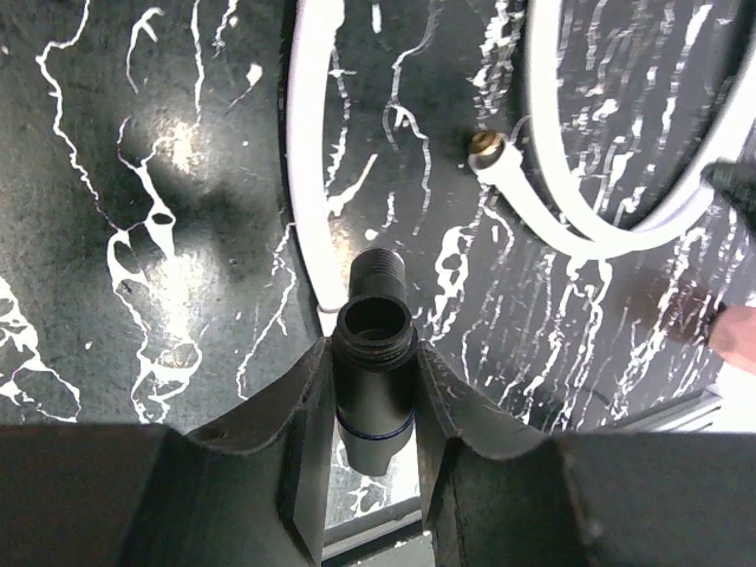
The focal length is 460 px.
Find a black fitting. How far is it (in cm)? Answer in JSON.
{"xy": [386, 396], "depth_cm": 12.7}
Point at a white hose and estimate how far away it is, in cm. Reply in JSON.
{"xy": [328, 280], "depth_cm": 22.9}
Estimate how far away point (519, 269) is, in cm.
30.9
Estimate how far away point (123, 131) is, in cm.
15.9
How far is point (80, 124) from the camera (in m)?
0.15
